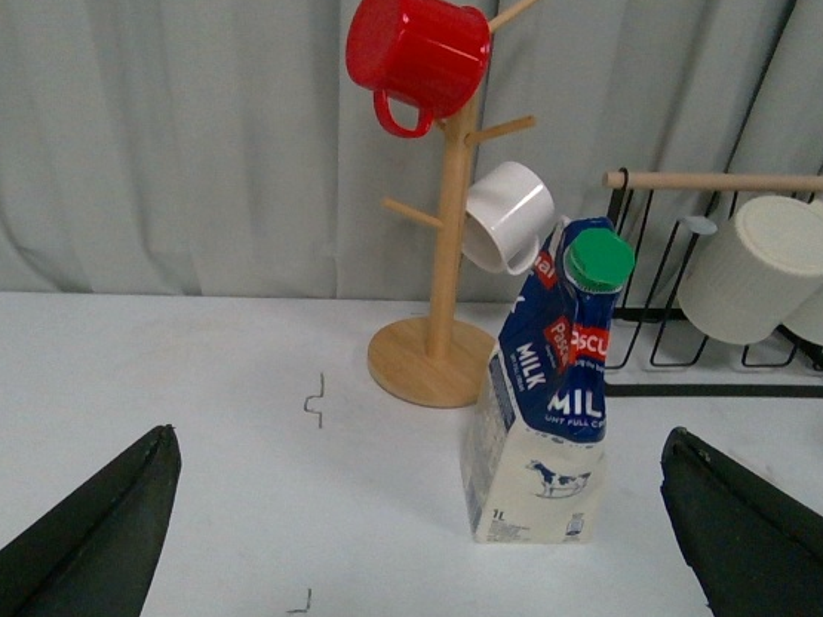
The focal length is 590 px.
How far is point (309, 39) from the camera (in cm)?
47.0
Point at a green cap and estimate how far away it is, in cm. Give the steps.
Pixel: (601, 260)
Edges: (574, 241), (624, 281)
Size in the image = √((624 - 574)² + (281 - 241)²) = 64 px
Actual size ≈ 3.0 cm
Distance = focal length × actual size / size in the image = 590 × 3.0 / 64 = 27.7 cm
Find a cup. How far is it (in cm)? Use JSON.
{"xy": [417, 46], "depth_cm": 35.0}
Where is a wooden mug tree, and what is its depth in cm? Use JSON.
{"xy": [430, 361], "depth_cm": 52.5}
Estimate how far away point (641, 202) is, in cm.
53.1
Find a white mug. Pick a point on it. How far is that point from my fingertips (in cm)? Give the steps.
Where the fingertips would meet: at (407, 431), depth ≈ 10.2 cm
White mug: at (765, 261), depth ≈ 41.0 cm
Forward = object depth - fingertip depth = 41.0 - 10.2 = 30.8 cm
Right of the fingertips ≈ 27.8 cm
Down from the fingertips ≈ -5.3 cm
Distance = √(forward² + right² + down²) = √(30.8² + 27.8² + (-5.3)²) = 41.8 cm
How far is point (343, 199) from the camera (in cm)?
54.8
